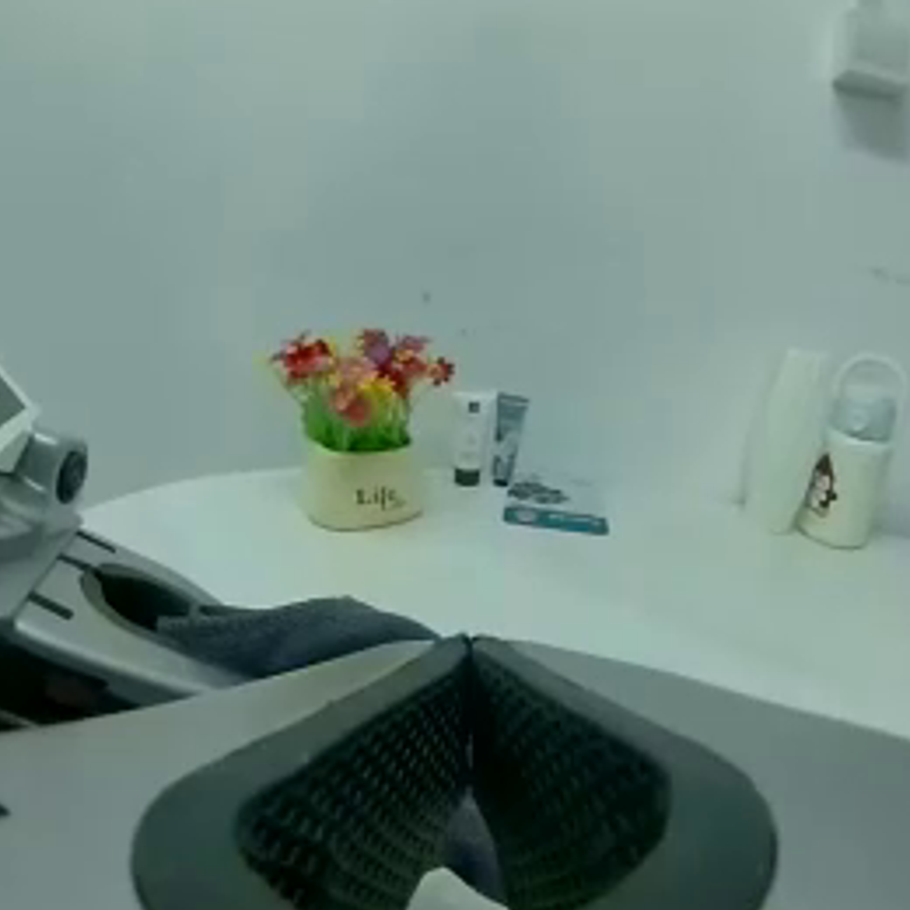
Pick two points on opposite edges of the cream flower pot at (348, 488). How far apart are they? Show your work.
Physical span ≈ 11.9 cm
Edges: (302, 485), (420, 493)
Span in the image = √((420 - 302)² + (493 - 485)²) = 118 px
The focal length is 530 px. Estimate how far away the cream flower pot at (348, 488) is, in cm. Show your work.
Distance from the camera = focal length × physical span / span in the image = 530 × 11.9 / 118 = 53.4 cm
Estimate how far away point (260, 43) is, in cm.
64.1
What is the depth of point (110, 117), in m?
0.710
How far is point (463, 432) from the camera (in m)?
0.621
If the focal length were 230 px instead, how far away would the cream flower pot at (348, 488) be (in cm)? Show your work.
Distance from the camera = focal length × physical span / span in the image = 230 × 11.9 / 118 = 23.2 cm
